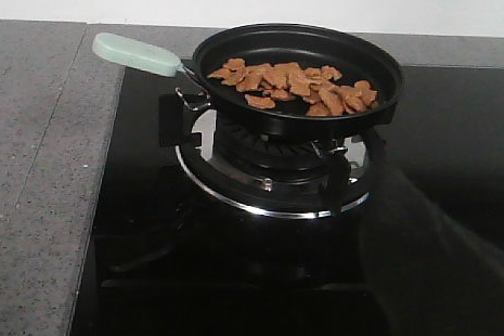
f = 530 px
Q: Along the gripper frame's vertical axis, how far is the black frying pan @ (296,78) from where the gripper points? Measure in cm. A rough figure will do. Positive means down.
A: 6
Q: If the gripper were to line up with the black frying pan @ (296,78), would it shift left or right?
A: right
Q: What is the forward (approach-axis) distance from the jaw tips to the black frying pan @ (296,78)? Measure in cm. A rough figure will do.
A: 31
